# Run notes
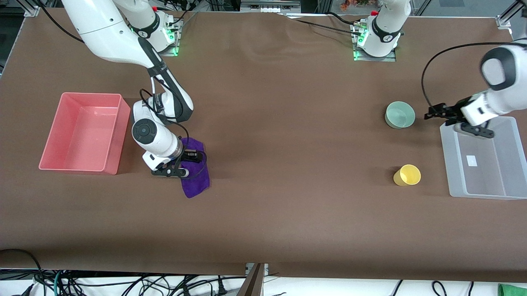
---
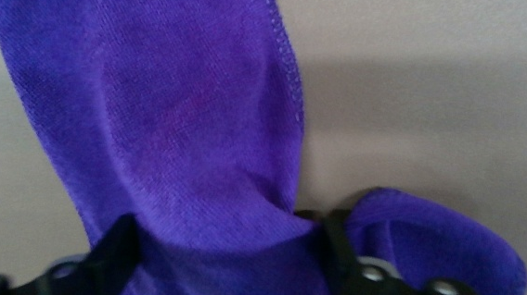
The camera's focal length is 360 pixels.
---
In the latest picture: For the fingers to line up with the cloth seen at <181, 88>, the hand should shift 1.7 cm to the left.
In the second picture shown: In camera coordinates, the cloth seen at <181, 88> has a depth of 13.3 cm.
